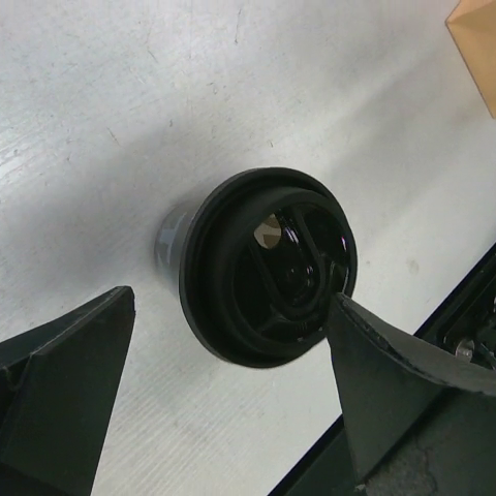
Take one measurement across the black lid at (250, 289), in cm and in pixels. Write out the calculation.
Real span: about 8.7 cm
Edges: (211, 350), (319, 183)
Apparent span = sqrt((319 - 211)^2 + (350 - 183)^2) = 199 px
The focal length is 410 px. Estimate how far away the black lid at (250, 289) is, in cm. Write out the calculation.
Depth = focal length * real span / apparent span = 410 * 8.7 / 199 = 17.9 cm
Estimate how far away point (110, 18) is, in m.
0.22
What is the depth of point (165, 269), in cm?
24.8
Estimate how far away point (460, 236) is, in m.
0.39
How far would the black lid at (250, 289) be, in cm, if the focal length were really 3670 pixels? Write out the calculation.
Depth = focal length * real span / apparent span = 3670 * 8.7 / 199 = 160.4 cm
